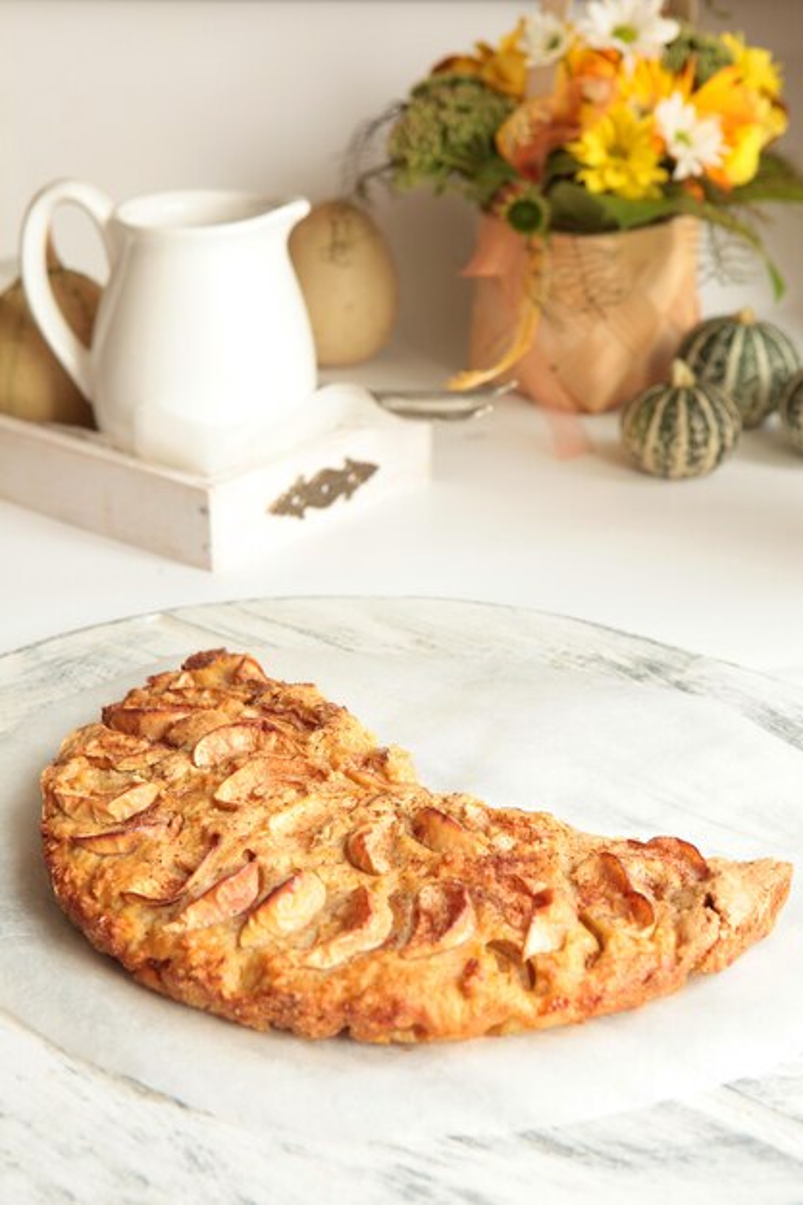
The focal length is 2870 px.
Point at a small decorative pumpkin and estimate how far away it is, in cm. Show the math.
Position in the image: (345, 282)
Opposite edges: (330, 201), (359, 362)
Span in pixels = √((359 - 330)² + (362 - 201)²) = 164 px
Real span ≈ 10.0 cm
Depth = focal length · real span / span in pixels = 2870 · 10.0 / 164 = 175.0 cm
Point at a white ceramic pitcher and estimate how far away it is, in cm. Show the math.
Position in the image: (187, 324)
Opposite edges: (76, 181), (276, 447)
Span in pixels = √((276 - 76)² + (447 - 181)²) = 333 px
Real span ≈ 17.3 cm
Depth = focal length · real span / span in pixels = 2870 · 17.3 / 333 = 149.1 cm
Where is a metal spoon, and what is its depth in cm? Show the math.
Position in the image: (441, 401)
Opposite edges: (380, 403), (517, 385)
Span in pixels = √((517 - 380)² + (403 - 385)²) = 138 px
Real span ≈ 7.7 cm
Depth = focal length · real span / span in pixels = 2870 · 7.7 / 138 = 160.1 cm
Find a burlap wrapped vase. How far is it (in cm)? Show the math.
Position in the image: (582, 310)
Opposite edges: (472, 332), (696, 289)
Span in pixels = √((696 - 472)² + (332 - 289)²) = 228 px
Real span ≈ 13.2 cm
Depth = focal length · real span / span in pixels = 2870 · 13.2 / 228 = 166.2 cm
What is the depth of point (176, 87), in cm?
174.9
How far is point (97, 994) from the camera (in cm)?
112.9
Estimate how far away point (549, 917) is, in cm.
112.9
